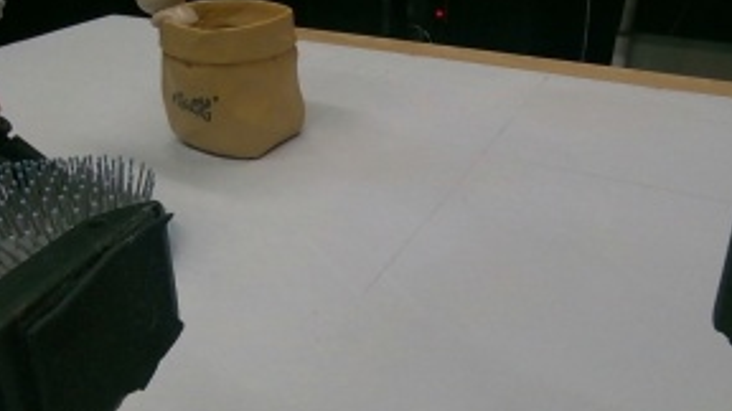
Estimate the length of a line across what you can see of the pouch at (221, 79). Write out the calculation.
Actual size ~ 7.9 cm
Endpoints: (161, 86), (295, 71)
Apparent size = sqrt((295 - 161)**2 + (86 - 71)**2) = 135 px
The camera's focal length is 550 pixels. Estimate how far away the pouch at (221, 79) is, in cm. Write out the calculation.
Depth = focal length * actual size / apparent size = 550 * 7.9 / 135 = 32.2 cm
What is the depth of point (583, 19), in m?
1.661
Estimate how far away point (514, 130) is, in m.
0.357
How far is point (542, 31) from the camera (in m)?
1.690
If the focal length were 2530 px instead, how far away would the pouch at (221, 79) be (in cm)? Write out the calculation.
Depth = focal length * actual size / apparent size = 2530 * 7.9 / 135 = 148.1 cm
